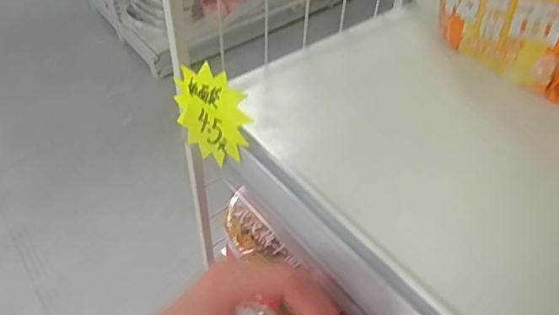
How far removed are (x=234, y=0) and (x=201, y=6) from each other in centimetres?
3.8

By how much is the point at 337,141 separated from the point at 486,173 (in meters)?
0.15

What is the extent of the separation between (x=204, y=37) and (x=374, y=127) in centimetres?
19.5

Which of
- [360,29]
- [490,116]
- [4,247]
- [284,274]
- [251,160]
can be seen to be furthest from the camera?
[4,247]

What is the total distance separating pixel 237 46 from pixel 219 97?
0.10m

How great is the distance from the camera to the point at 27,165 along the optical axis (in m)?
1.72

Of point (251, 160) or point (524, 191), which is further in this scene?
point (524, 191)

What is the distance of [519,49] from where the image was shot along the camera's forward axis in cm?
46.3

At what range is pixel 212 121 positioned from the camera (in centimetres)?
42.7

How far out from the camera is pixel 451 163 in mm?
502

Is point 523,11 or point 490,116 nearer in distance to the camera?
point 523,11

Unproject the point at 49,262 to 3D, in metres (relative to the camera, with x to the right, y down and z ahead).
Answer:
(-0.757, 0.342, 1.464)

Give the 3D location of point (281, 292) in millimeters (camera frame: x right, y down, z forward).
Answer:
(1, 72, 245)

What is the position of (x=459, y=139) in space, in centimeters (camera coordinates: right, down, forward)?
(18.4, -1.7, 50.6)

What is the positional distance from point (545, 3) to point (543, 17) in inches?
0.44

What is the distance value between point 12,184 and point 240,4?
1.47 m

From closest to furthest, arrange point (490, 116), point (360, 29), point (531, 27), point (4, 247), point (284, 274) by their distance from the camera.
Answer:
point (284, 274) → point (531, 27) → point (490, 116) → point (360, 29) → point (4, 247)

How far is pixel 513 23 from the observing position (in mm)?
453

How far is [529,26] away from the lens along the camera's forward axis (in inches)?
17.52

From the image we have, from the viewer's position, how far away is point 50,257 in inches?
57.44

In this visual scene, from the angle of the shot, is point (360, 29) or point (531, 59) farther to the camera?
point (360, 29)

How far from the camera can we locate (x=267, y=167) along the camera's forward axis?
0.40 metres

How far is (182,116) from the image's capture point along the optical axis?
45.7 centimetres
